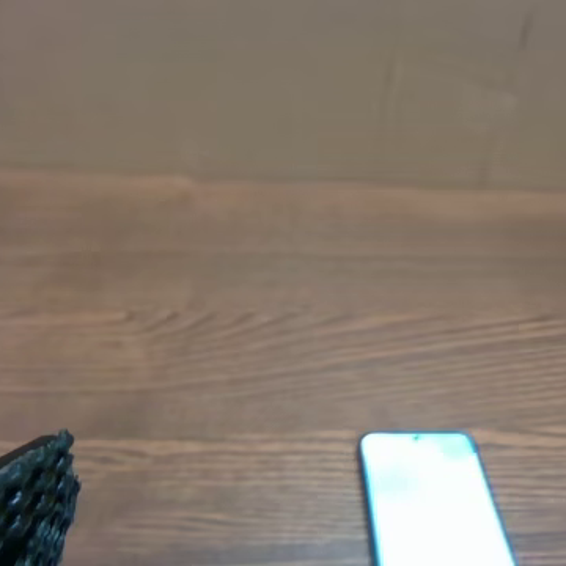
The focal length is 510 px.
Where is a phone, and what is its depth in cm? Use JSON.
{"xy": [434, 513], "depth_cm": 29.2}
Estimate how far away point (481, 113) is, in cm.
61.3
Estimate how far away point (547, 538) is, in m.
0.296
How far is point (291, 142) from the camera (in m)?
0.610
